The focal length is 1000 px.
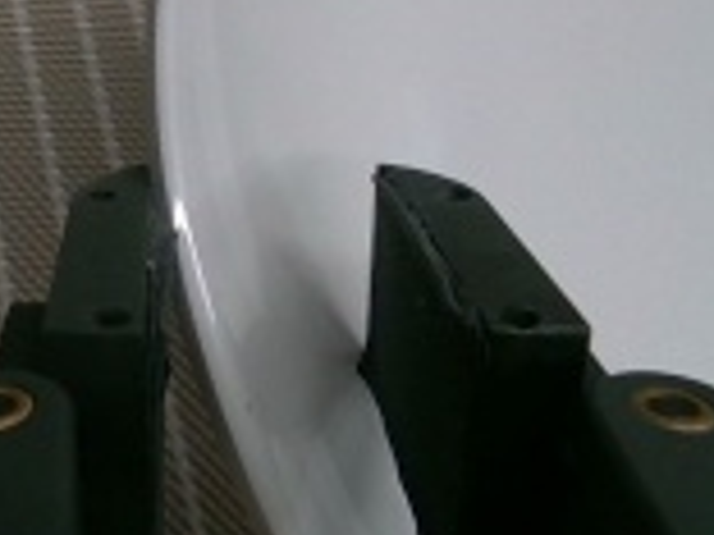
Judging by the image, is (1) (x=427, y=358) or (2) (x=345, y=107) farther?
(2) (x=345, y=107)

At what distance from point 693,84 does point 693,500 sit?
0.136 metres

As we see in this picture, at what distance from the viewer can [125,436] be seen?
75 mm

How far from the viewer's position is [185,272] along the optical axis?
0.089 m

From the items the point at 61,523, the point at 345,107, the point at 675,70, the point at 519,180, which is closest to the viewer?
the point at 61,523

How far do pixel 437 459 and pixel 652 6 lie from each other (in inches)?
4.99

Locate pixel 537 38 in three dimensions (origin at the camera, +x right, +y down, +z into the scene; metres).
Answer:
(0.029, -0.039, 0.172)

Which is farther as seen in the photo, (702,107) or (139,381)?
(702,107)

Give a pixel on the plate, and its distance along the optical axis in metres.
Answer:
[629, 61], 0.182 metres

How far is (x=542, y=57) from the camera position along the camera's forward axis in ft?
0.565

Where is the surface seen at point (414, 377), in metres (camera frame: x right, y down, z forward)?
(0.004, 0.009, 0.088)

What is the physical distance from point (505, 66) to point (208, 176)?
0.085 meters

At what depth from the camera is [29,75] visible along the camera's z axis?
0.590 feet

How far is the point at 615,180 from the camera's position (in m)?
0.174

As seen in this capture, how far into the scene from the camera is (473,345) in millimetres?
75

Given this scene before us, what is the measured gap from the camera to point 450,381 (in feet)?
0.263

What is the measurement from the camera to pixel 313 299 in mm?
103

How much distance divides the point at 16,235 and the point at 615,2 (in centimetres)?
11.3
